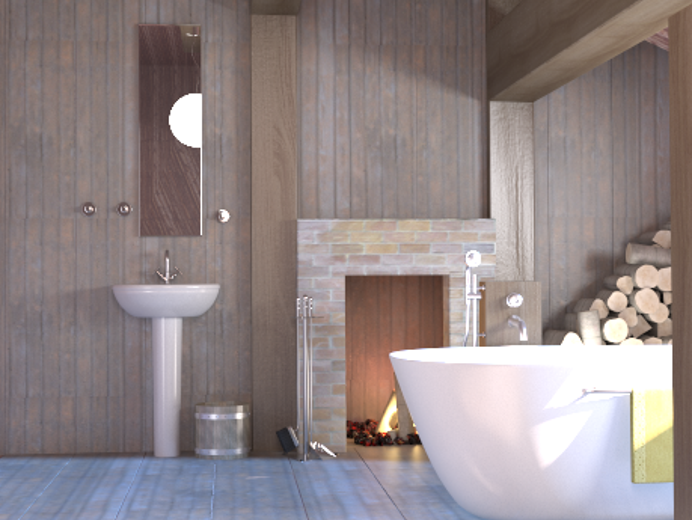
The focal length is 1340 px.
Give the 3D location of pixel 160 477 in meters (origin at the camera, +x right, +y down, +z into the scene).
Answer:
(-0.91, 1.07, 6.61)

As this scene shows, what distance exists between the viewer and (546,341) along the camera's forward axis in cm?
758

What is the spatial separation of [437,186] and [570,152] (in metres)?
0.81

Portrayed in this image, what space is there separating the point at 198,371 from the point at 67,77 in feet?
5.94

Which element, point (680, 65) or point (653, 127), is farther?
point (653, 127)

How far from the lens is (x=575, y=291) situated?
779 centimetres

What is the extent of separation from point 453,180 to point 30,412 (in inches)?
107

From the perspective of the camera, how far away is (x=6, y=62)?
296 inches

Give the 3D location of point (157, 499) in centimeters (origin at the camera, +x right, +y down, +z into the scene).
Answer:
(-83, 106, 595)

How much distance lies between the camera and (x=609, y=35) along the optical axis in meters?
5.52

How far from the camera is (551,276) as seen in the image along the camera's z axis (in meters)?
7.78

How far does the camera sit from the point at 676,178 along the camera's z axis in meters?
2.47

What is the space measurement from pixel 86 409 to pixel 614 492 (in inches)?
136

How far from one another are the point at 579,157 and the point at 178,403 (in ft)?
8.89

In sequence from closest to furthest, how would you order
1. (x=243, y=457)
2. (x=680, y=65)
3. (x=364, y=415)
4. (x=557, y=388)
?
(x=680, y=65) < (x=557, y=388) < (x=243, y=457) < (x=364, y=415)

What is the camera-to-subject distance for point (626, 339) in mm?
7314

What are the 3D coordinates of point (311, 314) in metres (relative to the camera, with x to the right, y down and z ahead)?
(-0.19, 0.29, 7.26)

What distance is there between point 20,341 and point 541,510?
353 cm

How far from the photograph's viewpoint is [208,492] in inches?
242

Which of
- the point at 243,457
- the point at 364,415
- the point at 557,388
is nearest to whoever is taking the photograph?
the point at 557,388

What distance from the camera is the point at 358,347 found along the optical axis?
8.86 m

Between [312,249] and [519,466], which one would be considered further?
[312,249]

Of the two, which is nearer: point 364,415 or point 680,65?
point 680,65
